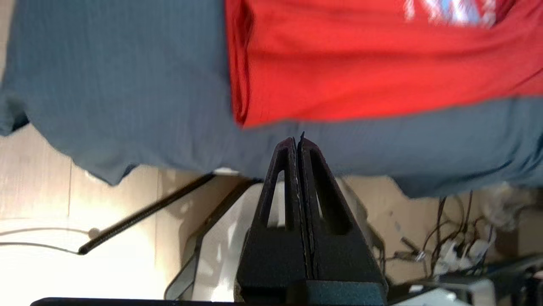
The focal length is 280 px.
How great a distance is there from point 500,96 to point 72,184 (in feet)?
2.830

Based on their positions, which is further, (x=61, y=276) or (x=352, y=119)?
(x=61, y=276)

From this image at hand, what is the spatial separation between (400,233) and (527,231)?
23.38 inches

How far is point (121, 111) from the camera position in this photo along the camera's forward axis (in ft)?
0.752

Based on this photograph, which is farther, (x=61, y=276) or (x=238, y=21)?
(x=61, y=276)

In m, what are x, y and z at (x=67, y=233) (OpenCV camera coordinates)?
(-0.500, 0.189, 0.667)

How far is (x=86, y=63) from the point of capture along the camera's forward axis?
0.210 meters

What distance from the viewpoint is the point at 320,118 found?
0.275 metres

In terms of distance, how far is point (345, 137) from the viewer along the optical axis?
1.026 feet

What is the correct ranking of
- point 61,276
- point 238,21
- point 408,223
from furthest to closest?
point 408,223
point 61,276
point 238,21

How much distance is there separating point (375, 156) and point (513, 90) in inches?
9.26

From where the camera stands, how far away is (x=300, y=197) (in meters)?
0.093

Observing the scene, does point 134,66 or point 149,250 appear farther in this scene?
point 149,250

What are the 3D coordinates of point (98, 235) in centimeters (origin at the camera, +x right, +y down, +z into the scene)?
(-44.1, 20.1, 69.3)

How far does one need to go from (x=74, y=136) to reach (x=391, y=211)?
101.6cm

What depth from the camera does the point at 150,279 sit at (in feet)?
2.463

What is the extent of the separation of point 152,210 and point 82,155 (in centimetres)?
50.4

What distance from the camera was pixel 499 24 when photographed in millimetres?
356

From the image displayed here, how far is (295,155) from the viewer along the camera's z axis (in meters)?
0.110

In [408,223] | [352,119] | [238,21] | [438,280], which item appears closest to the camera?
[238,21]

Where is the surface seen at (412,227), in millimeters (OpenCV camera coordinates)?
(543, 277, 1067)

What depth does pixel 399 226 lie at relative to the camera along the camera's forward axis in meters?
1.041

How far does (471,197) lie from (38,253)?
1.528m
